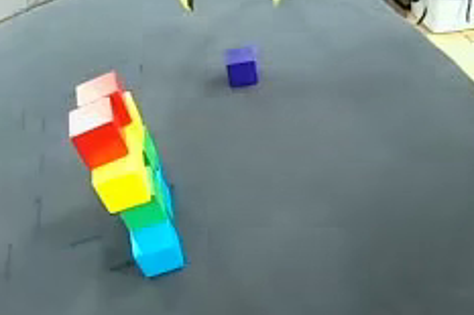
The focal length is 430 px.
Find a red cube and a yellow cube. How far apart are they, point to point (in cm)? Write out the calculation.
Red cube: at (92, 124), depth ≈ 25.5 cm
Yellow cube: at (123, 183), depth ≈ 26.7 cm
Gap across the image ≈ 4.1 cm
Depth gap = 26.7 − 25.5 = 1.2 cm
Distance = √(gap across the image² + depth gap²) = √(4.1² + 1.2²) = 4.3 cm
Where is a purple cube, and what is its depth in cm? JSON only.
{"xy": [241, 61], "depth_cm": 42.3}
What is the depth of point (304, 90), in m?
0.425
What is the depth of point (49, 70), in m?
0.561
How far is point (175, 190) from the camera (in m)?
0.370
